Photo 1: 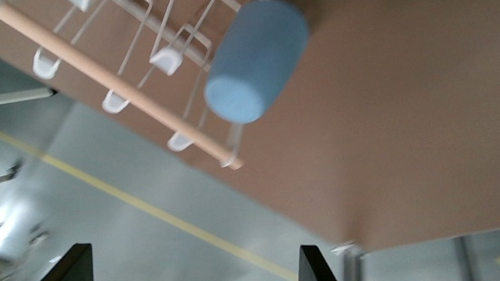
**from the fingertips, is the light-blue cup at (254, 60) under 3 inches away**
no

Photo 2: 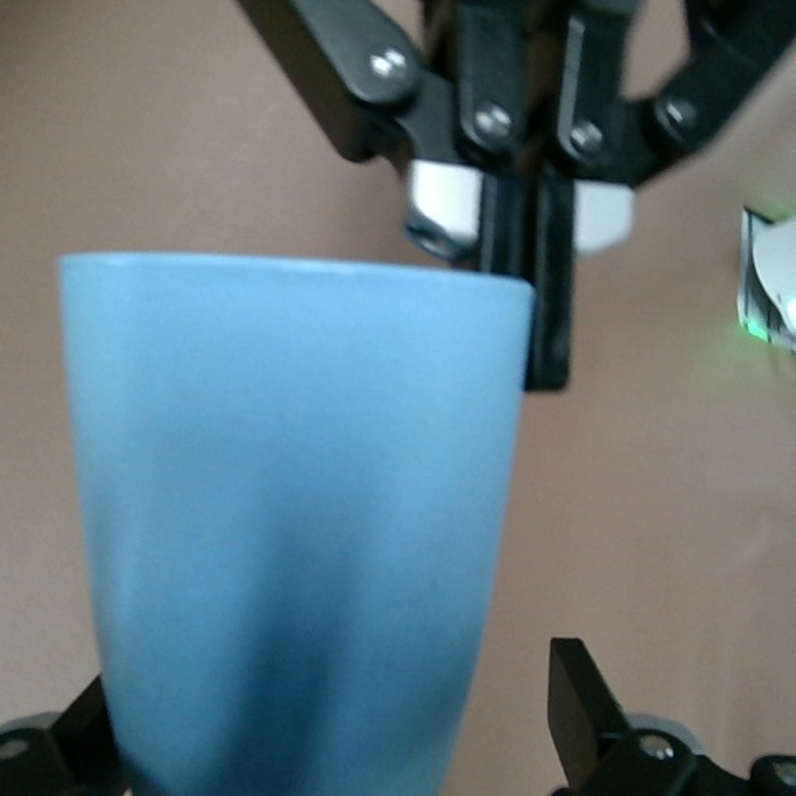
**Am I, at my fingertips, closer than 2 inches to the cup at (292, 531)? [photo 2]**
no

